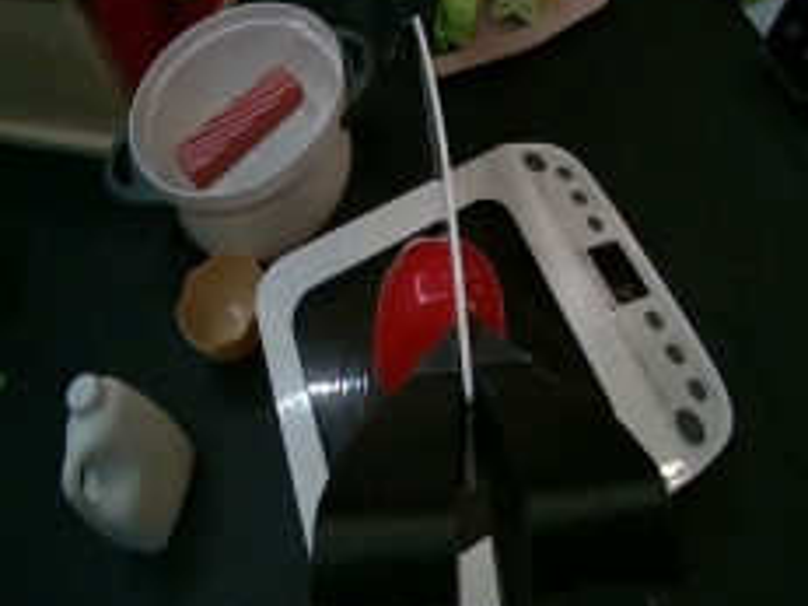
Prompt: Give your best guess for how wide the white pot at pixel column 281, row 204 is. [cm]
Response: Around 11.2cm.

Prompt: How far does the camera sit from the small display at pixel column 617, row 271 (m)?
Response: Around 0.233m.

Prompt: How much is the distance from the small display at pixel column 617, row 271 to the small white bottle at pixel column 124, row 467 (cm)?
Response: Around 19.9cm.

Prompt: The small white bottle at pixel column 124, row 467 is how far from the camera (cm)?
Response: Around 19.5cm.

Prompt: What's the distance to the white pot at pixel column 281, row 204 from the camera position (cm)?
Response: Around 25.2cm.

